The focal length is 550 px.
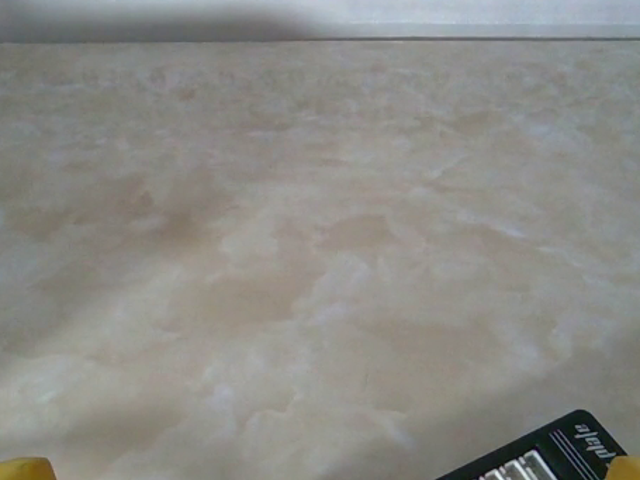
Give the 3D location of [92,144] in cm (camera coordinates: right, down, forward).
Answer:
(-13.7, -5.7, 33.7)

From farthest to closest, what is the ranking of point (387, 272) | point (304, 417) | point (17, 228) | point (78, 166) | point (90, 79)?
point (90, 79)
point (78, 166)
point (17, 228)
point (387, 272)
point (304, 417)

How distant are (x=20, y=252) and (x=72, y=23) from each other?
270 mm

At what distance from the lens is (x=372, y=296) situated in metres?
0.236

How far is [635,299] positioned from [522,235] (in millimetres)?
56

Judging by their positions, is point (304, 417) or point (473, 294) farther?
point (473, 294)

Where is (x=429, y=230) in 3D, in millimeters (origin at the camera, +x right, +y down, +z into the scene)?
(53, -5, 267)

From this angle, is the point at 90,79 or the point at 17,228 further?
the point at 90,79

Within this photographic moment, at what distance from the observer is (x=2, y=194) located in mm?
302

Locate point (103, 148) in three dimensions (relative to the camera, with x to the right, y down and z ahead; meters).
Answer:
(-0.129, -0.054, 0.332)

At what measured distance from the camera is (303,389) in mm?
204

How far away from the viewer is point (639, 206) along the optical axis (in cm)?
27.6

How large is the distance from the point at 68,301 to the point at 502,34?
37.6 cm

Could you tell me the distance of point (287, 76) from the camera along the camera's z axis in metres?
0.392

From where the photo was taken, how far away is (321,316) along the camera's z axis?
0.753ft

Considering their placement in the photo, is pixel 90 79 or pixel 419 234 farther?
pixel 90 79

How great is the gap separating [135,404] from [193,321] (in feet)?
0.138

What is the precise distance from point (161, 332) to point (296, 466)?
0.082 m

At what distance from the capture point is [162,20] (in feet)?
1.487

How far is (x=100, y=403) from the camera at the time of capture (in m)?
0.203

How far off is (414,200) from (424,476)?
0.482ft

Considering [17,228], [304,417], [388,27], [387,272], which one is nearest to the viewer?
[304,417]

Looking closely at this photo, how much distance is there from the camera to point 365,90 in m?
0.373
